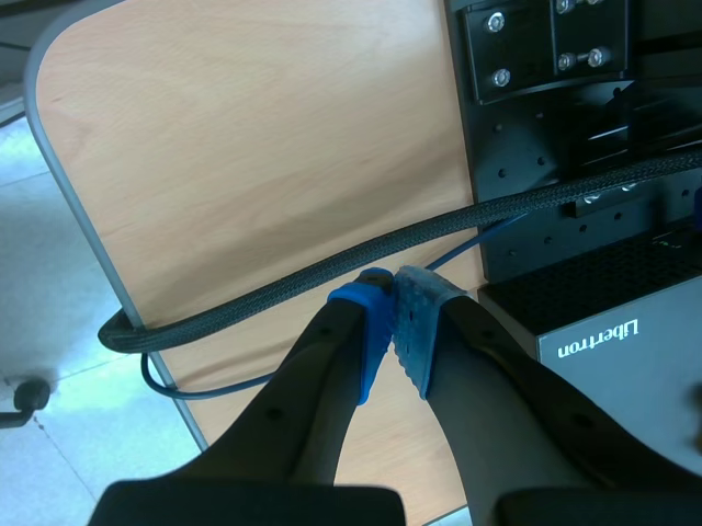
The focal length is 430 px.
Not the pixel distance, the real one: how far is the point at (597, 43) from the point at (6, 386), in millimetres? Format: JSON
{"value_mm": 1390}

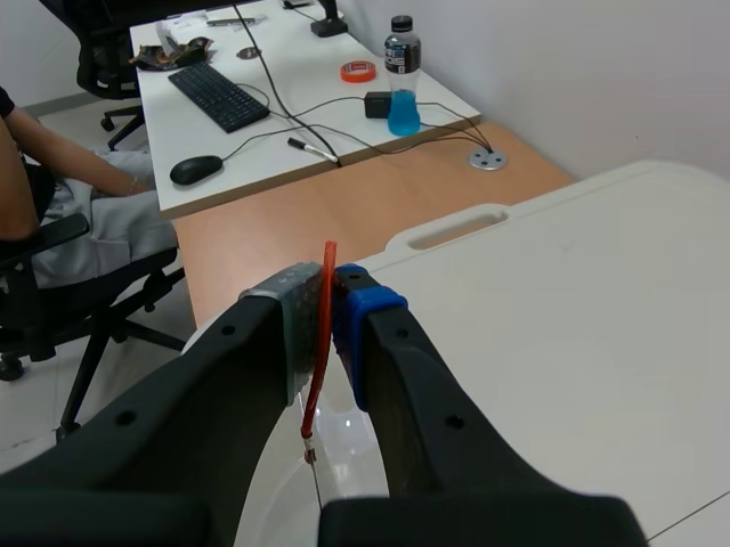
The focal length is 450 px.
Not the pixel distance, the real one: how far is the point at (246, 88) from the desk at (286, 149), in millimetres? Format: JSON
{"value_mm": 336}

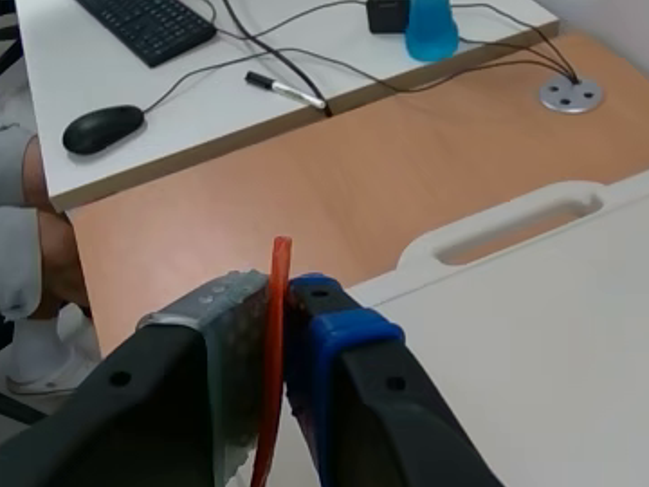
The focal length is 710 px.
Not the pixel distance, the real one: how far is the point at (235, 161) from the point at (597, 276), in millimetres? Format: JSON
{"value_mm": 549}

